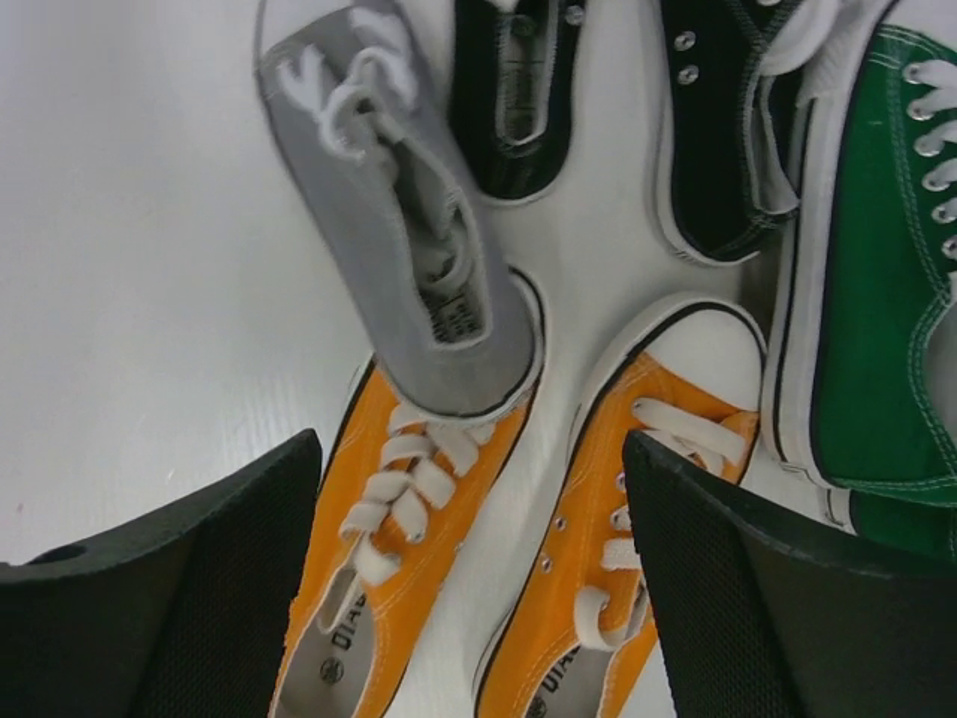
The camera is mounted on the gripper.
Operator: If I crop a thin strip at a time from the right side, which of the grey shoe seen at (364,138) or the green sneaker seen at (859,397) stays in the picture longer?
Robot: The grey shoe.
Operator: If the robot clears objects from left to right in the image, which does it pick first, the orange shoe seen at (679,374) or the grey shoe seen at (364,138)?
Robot: The grey shoe.
Operator: Cutting the print down the middle and keeping only the right piece, would you still have most of the green sneaker?
Robot: Yes.
